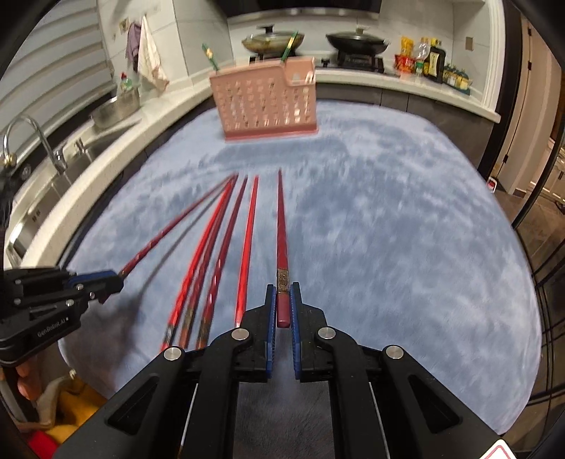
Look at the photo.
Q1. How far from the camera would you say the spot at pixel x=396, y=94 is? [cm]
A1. 66.6 centimetres.

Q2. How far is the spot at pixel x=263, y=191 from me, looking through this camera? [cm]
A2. 27.6 centimetres.

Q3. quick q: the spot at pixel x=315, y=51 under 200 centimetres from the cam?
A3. Yes.

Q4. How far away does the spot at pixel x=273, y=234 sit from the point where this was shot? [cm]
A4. 23.0 centimetres.

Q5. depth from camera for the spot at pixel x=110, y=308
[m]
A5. 0.185 metres.

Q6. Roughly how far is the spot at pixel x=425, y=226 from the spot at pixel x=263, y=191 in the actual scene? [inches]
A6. 8.0 inches.

